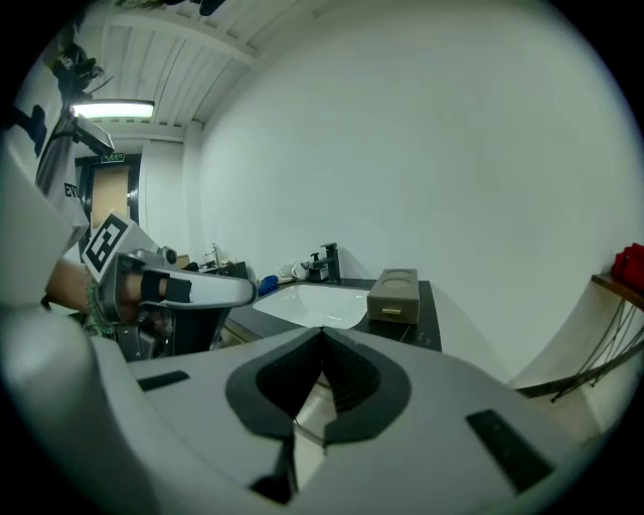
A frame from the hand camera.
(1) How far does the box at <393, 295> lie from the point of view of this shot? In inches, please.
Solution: 13.0
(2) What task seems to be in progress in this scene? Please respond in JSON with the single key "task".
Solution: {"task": "handling or tidying items at a washbasin counter with hand-held grippers"}
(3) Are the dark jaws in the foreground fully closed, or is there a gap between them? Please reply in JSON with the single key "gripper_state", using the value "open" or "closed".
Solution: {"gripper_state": "open"}
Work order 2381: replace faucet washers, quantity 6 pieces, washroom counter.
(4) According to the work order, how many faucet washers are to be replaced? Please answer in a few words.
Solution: 6 pieces
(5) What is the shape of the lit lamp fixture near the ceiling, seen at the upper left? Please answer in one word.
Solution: Rectangular
